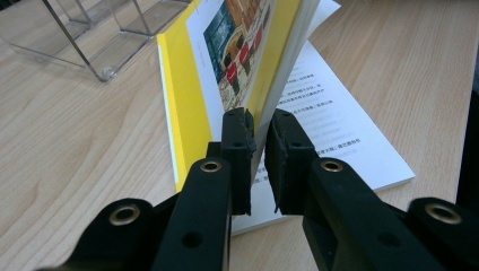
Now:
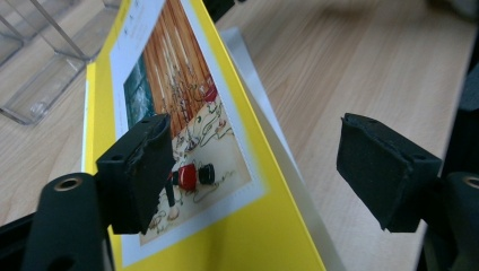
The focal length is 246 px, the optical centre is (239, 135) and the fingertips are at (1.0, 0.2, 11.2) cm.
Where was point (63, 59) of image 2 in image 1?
[127, 36]
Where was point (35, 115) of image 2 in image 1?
[106, 76]
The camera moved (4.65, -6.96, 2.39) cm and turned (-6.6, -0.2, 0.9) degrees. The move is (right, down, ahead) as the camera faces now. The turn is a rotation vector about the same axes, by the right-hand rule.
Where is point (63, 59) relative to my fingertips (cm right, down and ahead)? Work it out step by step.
Same point in image 1: (127, 36)
Lens distortion: small
Without the rotation = (127, 36) rotated by (6.6, 0.2, -0.9) degrees = (120, 3)
Disparity in x = 120 - 63 = 57 px
Pixels from centre = 120 - 239 = -119 px
Depth = (focal length * move right - pixels from centre * move ahead) / disparity = (246 * 4.65 - (-119) * 2.39) / 57 = (1143.9 - (-284.41)) / 57 = 1428.31 / 57 = 25.1 cm
Right of the camera ≈ -18.1 cm
Down from the camera ≈ -7.9 cm
From the fingertips = (right, down, depth) - fingertips = (-18.1, -7.9, 25.1) - (1.0, 0.2, 11.2) = (-19.1, -8.1, 13.9) cm
Between the fingers? no
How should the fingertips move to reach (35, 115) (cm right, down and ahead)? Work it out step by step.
Same point in image 1: (106, 76)
Lens distortion: small
Without the rotation = (106, 76) rotated by (6.6, 0.2, -0.9) degrees = (101, 47)
Disparity in y = 47 - 115 = -68 px
Pixels from centre = 47 - 135 = -88 px
Depth = (focal length * move down - pixels from centre * move ahead) / disparity = (246 * (-6.96) - (-88) * 2.39) / (-68) = (-1712.16 - (-210.32)) / (-68) = -1501.84 / (-68) = 22.1 cm
Right of the camera ≈ -18.6 cm
Down from the camera ≈ -1.8 cm
From the fingertips = (right, down, depth) - fingertips = (-18.6, -1.8, 22.1) - (1.0, 0.2, 11.2) = (-19.6, -2.0, 10.9) cm
Between the fingers? no
